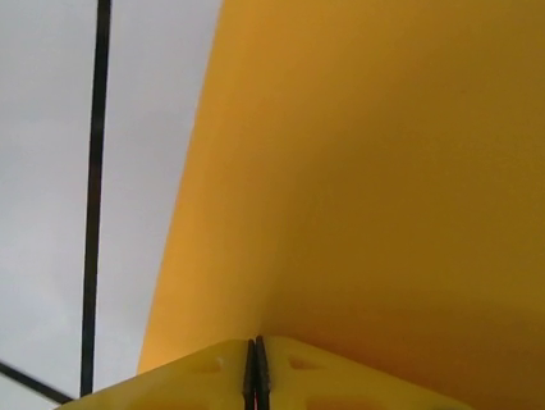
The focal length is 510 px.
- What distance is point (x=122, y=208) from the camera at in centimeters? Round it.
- About 11 centimeters.
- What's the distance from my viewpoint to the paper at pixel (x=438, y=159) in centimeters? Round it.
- About 8 centimeters.
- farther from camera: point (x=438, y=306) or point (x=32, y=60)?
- Point (x=32, y=60).
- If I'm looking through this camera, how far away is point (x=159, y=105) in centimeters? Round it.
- About 10 centimeters.
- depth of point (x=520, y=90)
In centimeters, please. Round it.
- About 7 centimeters.
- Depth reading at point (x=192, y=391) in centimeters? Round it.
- About 7 centimeters.
